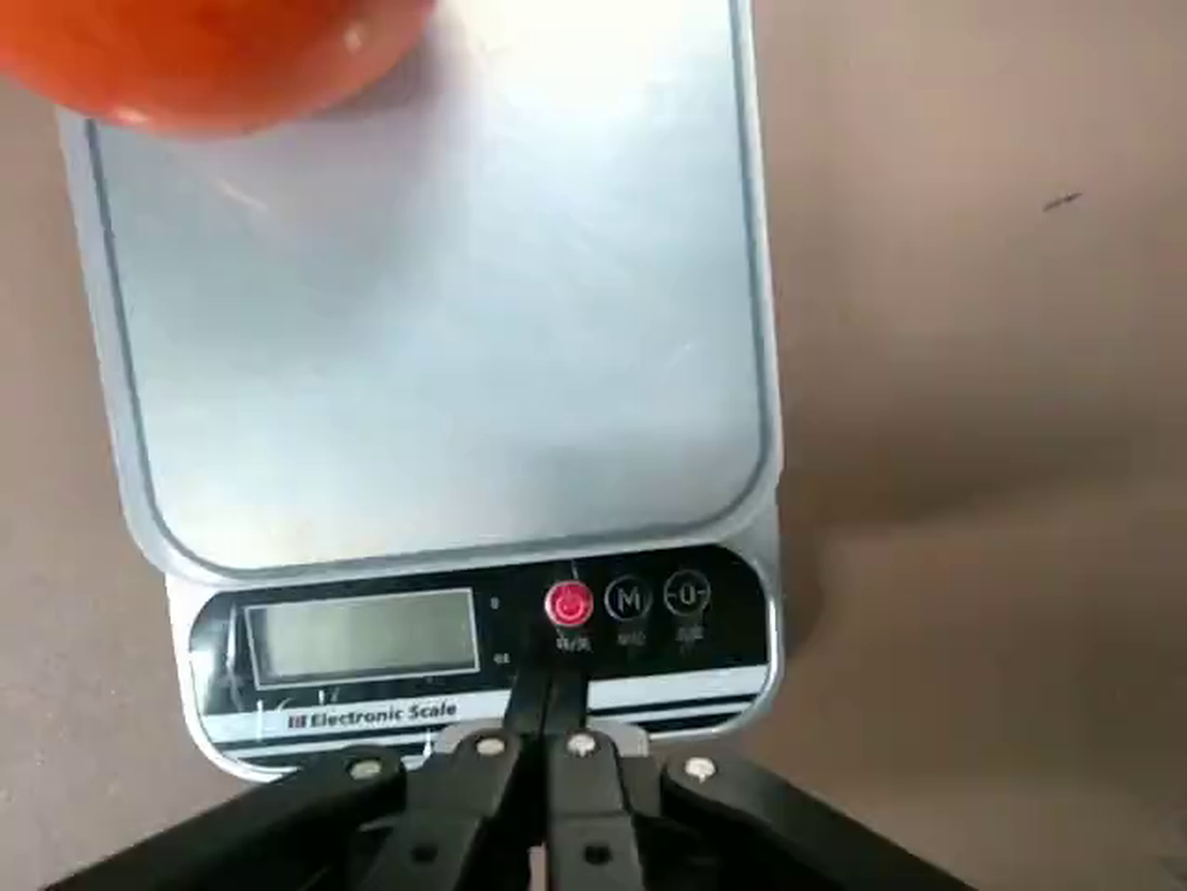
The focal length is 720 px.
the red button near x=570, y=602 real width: 1.1 centimeters
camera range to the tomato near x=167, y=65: 9.9 centimeters
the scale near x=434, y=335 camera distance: 15.5 centimeters
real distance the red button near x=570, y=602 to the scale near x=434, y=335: 7.2 centimeters
